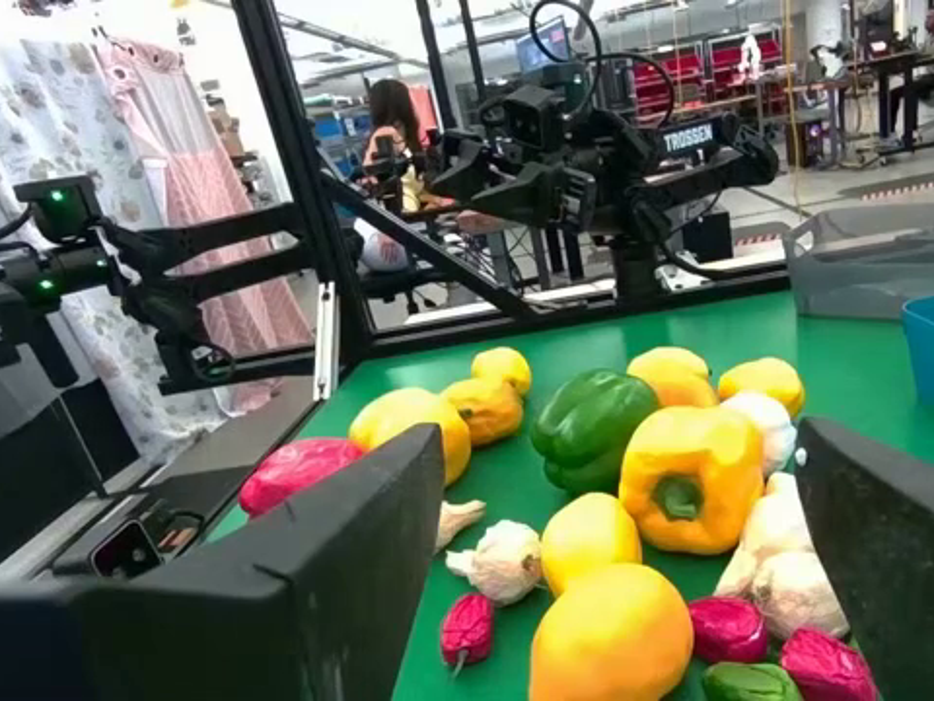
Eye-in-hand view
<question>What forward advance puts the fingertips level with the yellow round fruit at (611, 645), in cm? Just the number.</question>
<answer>8.6</answer>
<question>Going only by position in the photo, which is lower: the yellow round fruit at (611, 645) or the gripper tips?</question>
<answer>the yellow round fruit at (611, 645)</answer>
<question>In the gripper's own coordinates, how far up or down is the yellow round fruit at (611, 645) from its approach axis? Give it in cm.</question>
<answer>13.2 down</answer>
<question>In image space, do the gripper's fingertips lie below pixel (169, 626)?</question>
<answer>no</answer>
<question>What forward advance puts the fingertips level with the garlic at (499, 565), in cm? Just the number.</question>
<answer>16.5</answer>
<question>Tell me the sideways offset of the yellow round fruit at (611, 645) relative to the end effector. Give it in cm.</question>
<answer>1.4 right</answer>
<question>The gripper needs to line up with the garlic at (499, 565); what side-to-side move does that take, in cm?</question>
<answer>3.5 left</answer>
